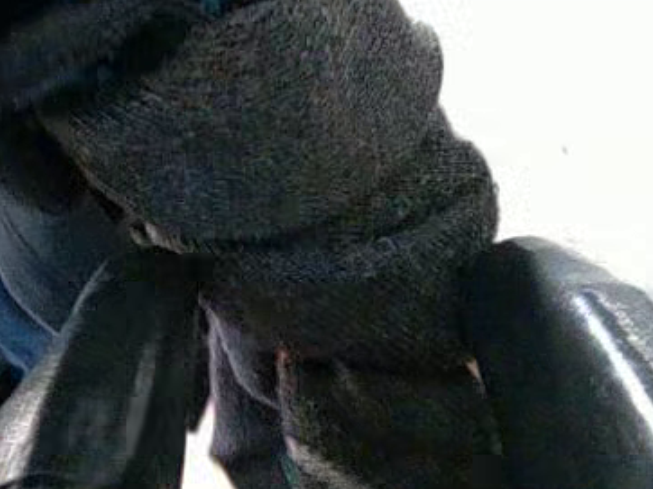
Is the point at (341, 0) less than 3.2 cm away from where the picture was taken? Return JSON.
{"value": false}
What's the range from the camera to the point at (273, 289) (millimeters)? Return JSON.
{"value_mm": 89}
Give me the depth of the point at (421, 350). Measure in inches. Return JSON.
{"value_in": 3.6}
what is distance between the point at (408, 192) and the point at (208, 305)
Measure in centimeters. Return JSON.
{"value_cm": 2.8}
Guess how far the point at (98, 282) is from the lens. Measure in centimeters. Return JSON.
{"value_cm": 8.1}
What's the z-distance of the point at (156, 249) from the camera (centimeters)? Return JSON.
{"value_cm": 8.7}
